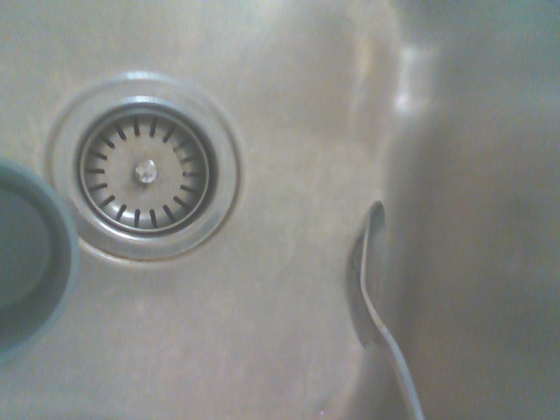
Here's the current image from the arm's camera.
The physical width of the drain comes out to 110 millimetres.
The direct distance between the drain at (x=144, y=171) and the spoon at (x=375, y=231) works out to 159 millimetres.
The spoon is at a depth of 363 millimetres.
